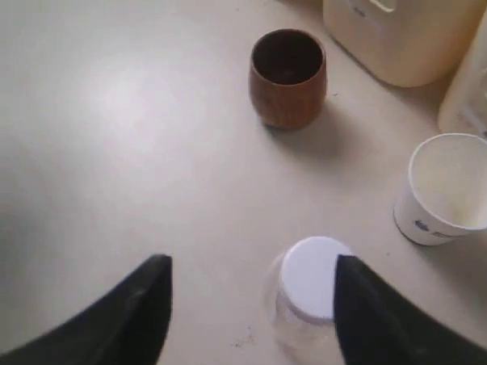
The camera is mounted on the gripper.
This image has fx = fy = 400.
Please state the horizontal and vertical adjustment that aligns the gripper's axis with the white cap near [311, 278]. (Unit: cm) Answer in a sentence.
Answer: The gripper should go 2.7 centimetres to the right and 4.0 centimetres down.
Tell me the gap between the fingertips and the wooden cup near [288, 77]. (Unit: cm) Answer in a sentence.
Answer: The distance from the fingertips to the wooden cup near [288, 77] is 31.1 centimetres.
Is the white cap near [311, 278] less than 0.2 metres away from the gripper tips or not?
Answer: Yes
